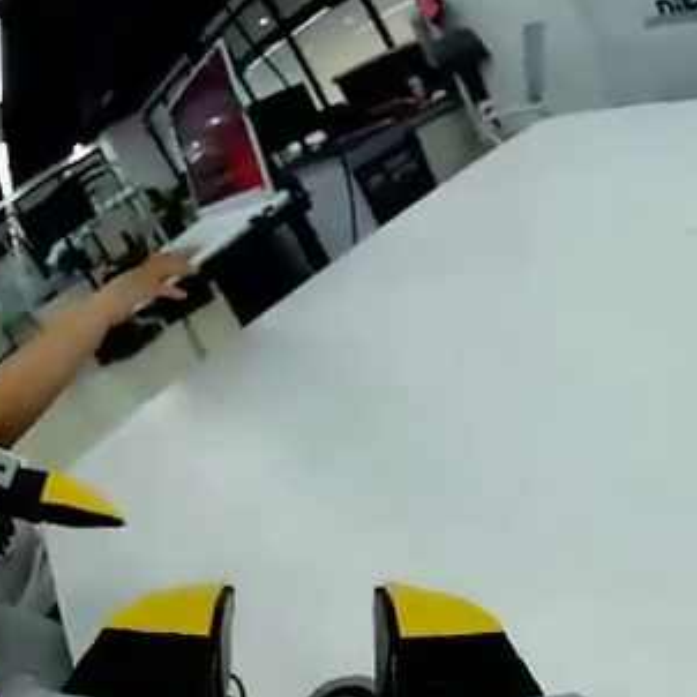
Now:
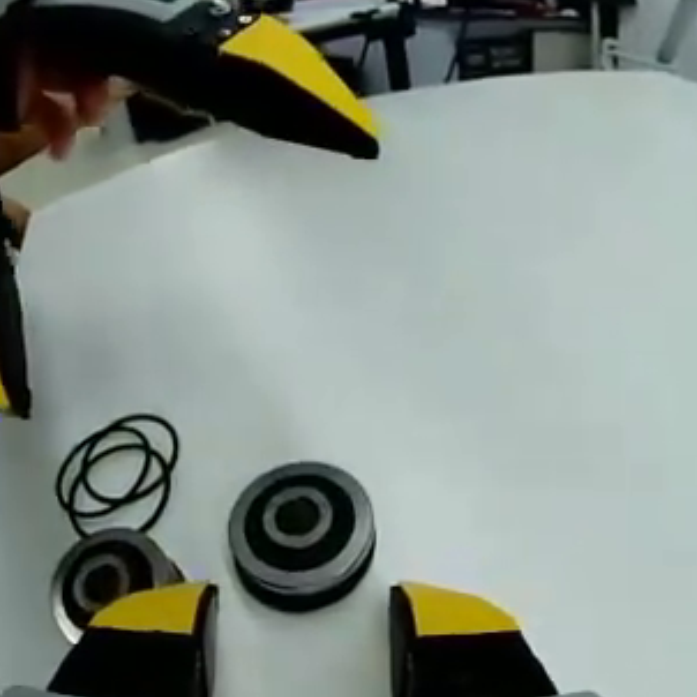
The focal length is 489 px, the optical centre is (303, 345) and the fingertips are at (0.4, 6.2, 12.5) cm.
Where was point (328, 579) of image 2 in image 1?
out of view
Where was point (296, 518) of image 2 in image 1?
out of view
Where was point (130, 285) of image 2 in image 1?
[159, 550]
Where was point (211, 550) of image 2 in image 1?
out of view
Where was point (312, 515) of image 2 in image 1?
out of view
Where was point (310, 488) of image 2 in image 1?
[349, 696]
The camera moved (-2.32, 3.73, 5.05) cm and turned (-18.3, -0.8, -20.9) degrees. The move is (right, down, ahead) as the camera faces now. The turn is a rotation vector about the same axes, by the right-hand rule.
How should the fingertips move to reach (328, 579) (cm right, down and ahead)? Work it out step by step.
In image 1: out of view, so can't triangulate
Depth by eye ≈ 11.8 cm
Right of the camera ≈ 0.7 cm
Down from the camera ≈ 6.2 cm
Offset = (right, down, depth) - fingertips = (0.7, 6.2, 11.8) - (0.4, 6.2, 12.5) = (0.3, 0.0, -0.7) cm
Between the fingers? yes
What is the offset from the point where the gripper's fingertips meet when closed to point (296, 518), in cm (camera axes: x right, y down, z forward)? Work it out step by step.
In image 1: out of view, so can't triangulate
Depth by eye ≈ 13.1 cm
Right of the camera ≈ -0.2 cm
Down from the camera ≈ 4.8 cm
Offset = (right, down, depth) - fingertips = (-0.2, 4.8, 13.1) - (0.4, 6.2, 12.5) = (-0.6, -1.4, 0.6) cm
Between the fingers? maybe
